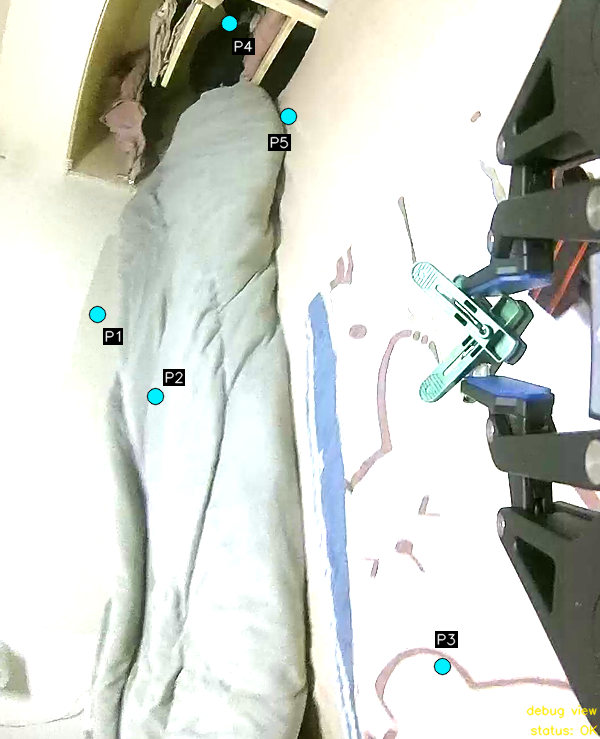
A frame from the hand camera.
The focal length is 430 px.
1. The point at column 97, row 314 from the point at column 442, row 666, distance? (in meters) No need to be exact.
1.20
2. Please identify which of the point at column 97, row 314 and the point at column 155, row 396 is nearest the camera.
point at column 155, row 396
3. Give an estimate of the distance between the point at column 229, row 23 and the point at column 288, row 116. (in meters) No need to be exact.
0.49
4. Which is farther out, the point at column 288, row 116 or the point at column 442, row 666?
point at column 288, row 116
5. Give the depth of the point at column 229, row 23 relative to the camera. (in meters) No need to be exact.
1.04
